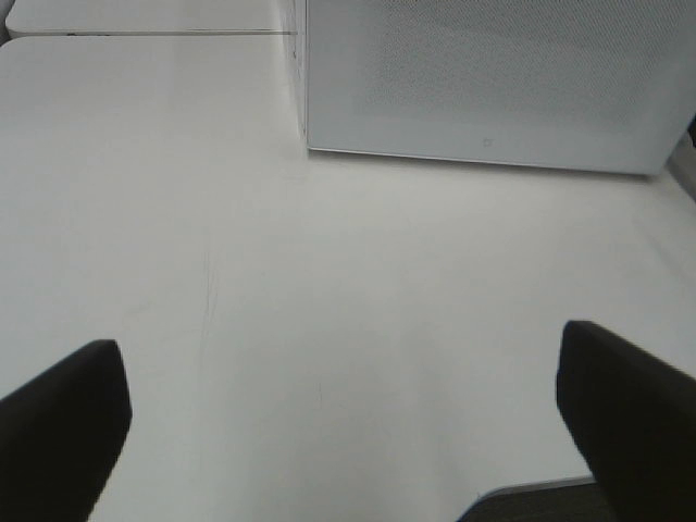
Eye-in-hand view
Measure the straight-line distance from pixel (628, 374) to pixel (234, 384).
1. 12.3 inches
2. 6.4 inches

1. 12.3 inches

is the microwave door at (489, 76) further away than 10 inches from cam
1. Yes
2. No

1. Yes

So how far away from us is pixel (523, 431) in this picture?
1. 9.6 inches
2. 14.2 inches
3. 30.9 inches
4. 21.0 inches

2. 14.2 inches

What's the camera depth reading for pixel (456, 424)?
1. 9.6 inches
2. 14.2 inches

2. 14.2 inches

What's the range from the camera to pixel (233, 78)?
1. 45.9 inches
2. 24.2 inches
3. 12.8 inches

2. 24.2 inches

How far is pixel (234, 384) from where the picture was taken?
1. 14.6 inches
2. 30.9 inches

1. 14.6 inches

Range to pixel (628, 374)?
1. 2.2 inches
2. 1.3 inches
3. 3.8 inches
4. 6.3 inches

3. 3.8 inches

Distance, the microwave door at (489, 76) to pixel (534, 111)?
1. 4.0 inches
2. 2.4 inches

2. 2.4 inches

